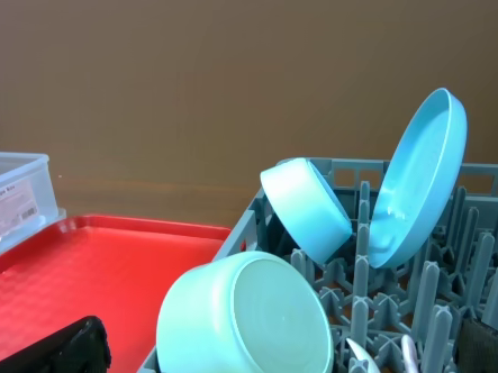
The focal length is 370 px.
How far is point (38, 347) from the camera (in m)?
0.072
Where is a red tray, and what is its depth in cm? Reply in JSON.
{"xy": [98, 267], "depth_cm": 44.5}
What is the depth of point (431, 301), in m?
0.291
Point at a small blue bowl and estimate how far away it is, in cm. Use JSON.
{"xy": [400, 196], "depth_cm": 42.8}
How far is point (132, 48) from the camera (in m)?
0.606
